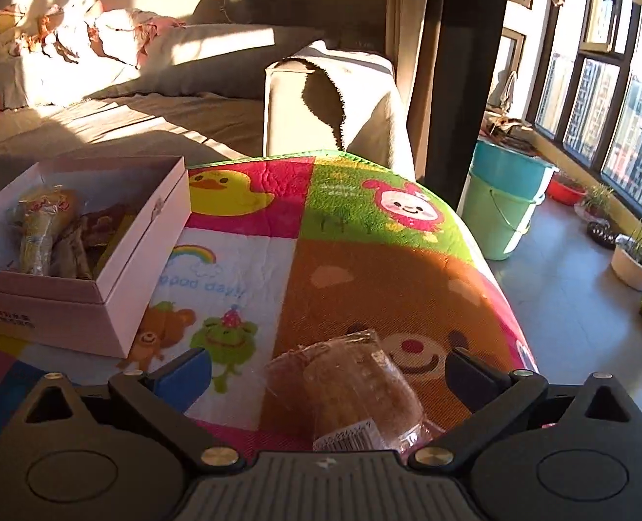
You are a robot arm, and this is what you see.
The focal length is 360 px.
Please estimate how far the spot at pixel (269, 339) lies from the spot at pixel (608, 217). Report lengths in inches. 96.8
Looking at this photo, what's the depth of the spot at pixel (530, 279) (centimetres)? 130.5
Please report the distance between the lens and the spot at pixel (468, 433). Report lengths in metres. 0.062
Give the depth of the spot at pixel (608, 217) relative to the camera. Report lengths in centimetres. 179.7
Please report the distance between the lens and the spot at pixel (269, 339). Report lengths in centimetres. 24.9
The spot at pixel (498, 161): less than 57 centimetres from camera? no
